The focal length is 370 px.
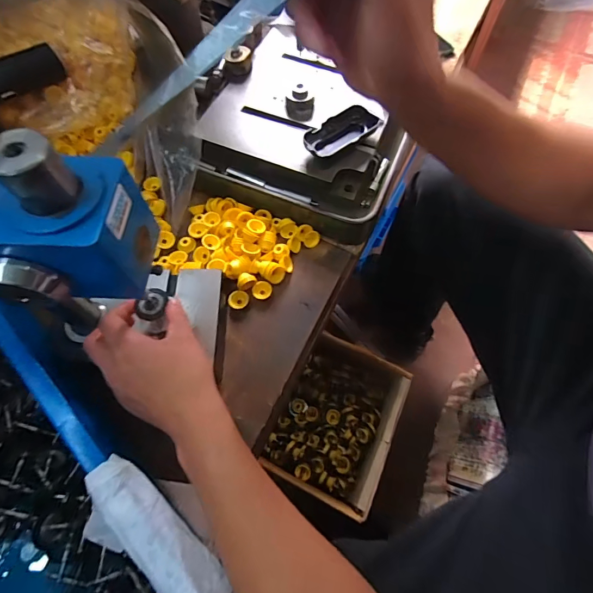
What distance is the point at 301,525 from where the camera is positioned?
0.289 m

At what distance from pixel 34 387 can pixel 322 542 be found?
10.23 inches

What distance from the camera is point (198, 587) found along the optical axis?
0.273 metres

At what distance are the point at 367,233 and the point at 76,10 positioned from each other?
20.60 inches

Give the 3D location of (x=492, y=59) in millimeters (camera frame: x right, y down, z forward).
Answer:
(753, -920, 1330)

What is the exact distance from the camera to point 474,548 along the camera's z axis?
37.2 centimetres

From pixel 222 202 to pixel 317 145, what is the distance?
0.515ft

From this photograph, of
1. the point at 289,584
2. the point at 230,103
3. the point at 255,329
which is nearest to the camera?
the point at 289,584

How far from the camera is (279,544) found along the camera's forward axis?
26.1 centimetres

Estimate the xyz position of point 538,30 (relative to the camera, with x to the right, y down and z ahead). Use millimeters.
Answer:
(959, -1060, 1356)

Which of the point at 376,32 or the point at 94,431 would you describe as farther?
the point at 94,431

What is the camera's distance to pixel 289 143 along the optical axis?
503mm

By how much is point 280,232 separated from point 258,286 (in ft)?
0.297

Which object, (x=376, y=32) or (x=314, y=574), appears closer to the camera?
(x=376, y=32)

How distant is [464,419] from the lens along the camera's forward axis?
1.977 ft

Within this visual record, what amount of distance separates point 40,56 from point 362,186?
447mm

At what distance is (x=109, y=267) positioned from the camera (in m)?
0.256

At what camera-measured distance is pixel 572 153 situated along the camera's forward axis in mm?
299

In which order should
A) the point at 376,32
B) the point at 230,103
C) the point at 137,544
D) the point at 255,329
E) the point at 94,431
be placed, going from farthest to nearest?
the point at 230,103
the point at 255,329
the point at 94,431
the point at 137,544
the point at 376,32

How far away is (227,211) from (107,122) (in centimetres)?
21.8

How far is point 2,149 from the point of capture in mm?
182

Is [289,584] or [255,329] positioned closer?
[289,584]

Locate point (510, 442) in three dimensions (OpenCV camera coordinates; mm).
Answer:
(250, 165, 453)
